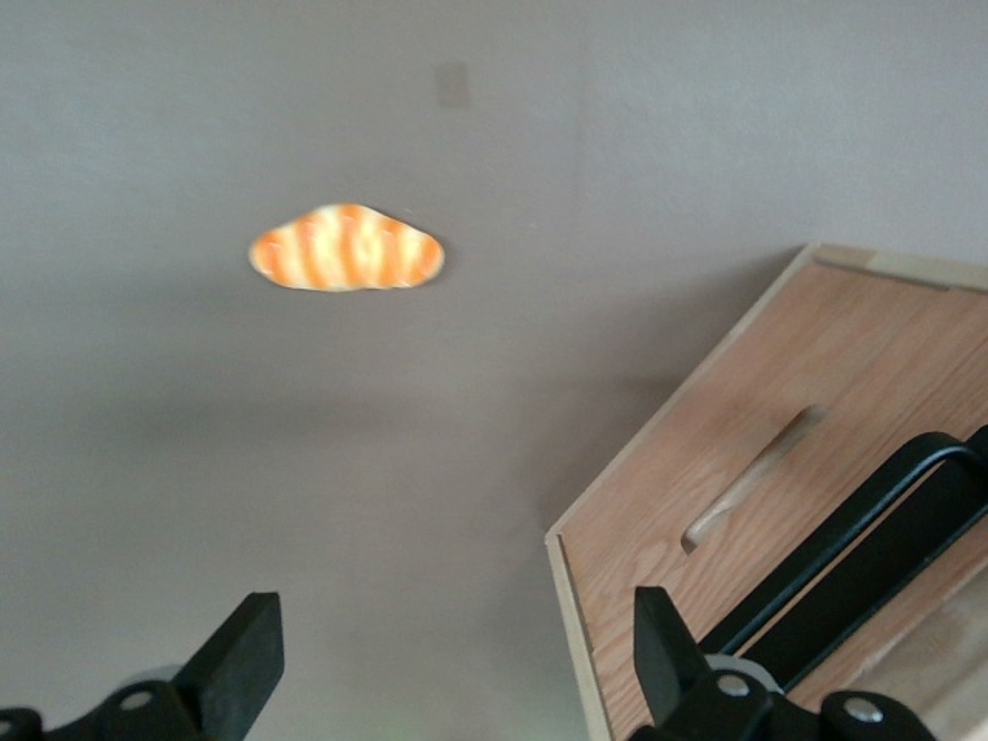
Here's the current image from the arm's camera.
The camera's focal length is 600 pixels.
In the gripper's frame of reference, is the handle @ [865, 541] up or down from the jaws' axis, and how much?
Down: 3.7 cm.
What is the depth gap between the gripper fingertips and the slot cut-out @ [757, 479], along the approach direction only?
18.6 cm.
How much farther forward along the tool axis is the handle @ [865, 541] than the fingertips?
9.7 cm.
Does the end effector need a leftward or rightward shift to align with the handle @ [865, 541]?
Right.
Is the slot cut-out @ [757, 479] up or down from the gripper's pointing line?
Down.
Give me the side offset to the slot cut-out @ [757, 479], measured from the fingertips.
Right: 16.7 cm.
